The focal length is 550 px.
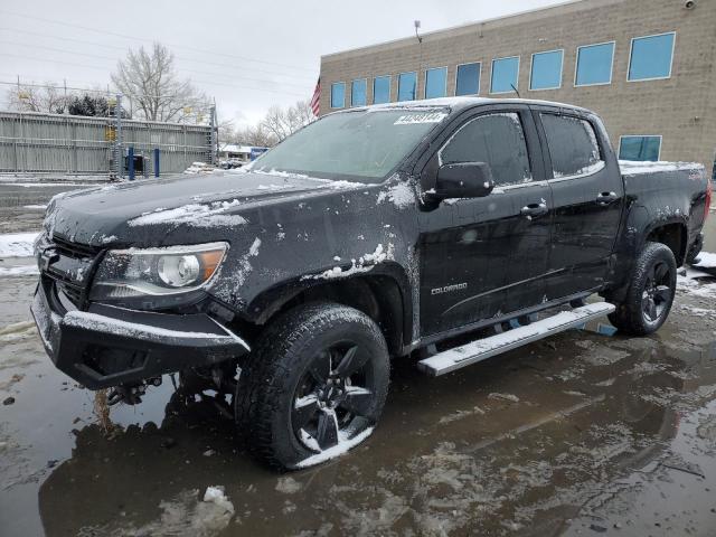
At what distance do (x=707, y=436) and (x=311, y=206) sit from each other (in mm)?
2631

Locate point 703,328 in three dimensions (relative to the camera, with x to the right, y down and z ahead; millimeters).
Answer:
(3320, 576, 5324)

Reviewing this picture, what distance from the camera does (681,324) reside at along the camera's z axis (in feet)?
17.8

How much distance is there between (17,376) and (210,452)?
1681 mm

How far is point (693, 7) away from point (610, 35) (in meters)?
3.07

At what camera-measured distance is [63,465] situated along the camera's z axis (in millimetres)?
2680

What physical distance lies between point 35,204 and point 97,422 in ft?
42.4

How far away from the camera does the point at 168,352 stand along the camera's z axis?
216cm

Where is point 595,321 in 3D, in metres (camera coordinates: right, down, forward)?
(2.38, 0.53, 5.55)

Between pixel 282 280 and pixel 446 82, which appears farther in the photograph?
pixel 446 82

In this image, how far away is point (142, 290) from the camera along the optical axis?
2.23m

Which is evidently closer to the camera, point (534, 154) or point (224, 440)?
point (224, 440)

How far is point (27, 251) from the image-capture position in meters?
7.59

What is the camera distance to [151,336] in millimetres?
2127

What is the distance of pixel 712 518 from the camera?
2422mm

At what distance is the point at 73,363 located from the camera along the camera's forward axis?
2186 mm

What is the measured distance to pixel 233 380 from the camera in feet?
9.48

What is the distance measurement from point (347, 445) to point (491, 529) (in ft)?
2.69

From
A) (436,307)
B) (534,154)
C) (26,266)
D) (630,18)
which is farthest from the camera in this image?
(630,18)

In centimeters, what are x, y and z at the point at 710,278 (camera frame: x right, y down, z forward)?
(477, 13, 747)

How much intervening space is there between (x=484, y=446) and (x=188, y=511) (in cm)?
154

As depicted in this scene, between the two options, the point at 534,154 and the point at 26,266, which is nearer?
the point at 534,154

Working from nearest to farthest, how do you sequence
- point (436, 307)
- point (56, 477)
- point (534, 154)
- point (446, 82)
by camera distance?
point (56, 477) < point (436, 307) < point (534, 154) < point (446, 82)
